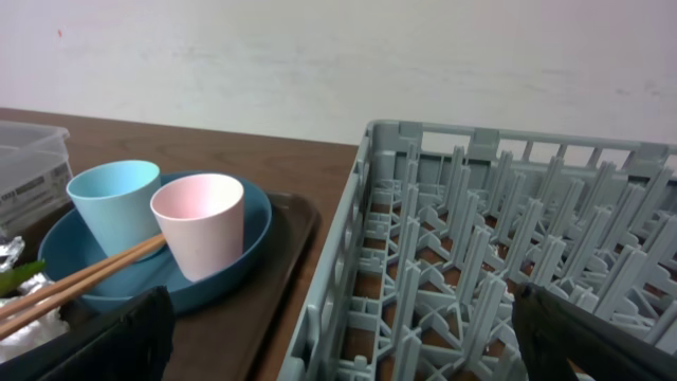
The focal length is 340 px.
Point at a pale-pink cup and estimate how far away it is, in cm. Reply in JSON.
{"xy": [198, 202], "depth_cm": 32.4}
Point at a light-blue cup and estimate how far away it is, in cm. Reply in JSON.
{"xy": [107, 205], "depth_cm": 28.7}
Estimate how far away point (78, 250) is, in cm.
32.5
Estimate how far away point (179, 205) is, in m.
0.310
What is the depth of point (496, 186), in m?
0.438
